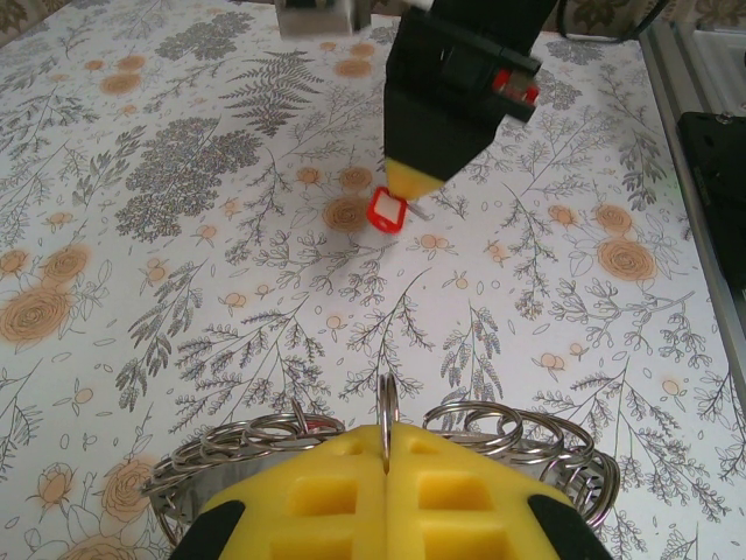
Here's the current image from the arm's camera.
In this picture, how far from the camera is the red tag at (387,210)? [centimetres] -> 26.1 centimetres
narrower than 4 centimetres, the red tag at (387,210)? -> yes
